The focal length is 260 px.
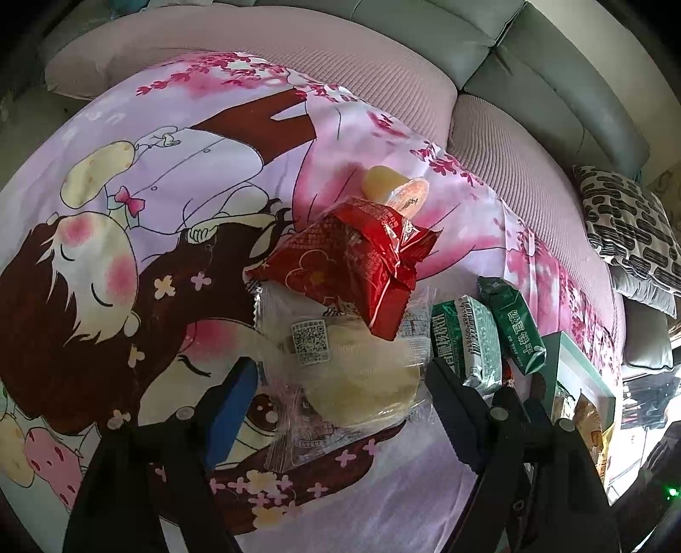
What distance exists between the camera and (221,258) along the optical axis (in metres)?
0.131

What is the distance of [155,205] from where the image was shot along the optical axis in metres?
0.120

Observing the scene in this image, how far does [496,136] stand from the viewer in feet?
1.238

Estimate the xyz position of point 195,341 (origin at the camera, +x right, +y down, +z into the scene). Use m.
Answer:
(-0.073, 0.025, 0.116)

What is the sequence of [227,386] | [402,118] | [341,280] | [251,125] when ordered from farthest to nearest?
[402,118], [251,125], [341,280], [227,386]

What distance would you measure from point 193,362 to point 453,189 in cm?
25.6

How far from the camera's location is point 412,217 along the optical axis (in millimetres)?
192

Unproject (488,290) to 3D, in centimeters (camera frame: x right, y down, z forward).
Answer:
(10.6, -0.2, 16.3)

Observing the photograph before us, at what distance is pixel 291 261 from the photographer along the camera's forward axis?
11.8cm

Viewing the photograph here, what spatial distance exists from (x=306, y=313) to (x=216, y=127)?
160 millimetres

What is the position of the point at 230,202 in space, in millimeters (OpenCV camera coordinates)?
(-64, -53, 139)

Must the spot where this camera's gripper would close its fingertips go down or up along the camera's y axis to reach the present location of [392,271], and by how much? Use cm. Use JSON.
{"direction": "up", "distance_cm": 4.3}

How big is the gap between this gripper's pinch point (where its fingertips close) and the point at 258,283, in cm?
5.8

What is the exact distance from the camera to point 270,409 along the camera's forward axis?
11.8 cm

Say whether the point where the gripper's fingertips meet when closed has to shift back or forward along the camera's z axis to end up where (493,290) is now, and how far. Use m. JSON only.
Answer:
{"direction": "forward", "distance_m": 0.030}

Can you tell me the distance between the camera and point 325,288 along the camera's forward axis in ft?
0.374

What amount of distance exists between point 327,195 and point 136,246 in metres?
0.126

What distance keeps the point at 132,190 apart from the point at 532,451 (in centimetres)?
22.9

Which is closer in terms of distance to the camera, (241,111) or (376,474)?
(376,474)

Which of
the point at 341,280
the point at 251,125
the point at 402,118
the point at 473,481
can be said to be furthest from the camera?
the point at 402,118

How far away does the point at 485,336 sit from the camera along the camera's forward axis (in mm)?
144

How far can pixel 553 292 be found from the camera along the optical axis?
23.6 cm

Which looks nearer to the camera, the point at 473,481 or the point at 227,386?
the point at 227,386

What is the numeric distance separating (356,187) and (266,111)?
10.8 cm

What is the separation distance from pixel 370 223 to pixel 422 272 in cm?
8.9

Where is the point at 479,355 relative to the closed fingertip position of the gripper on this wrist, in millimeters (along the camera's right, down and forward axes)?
(83, 2, 4)

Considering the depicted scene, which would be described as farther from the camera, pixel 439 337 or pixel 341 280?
pixel 439 337
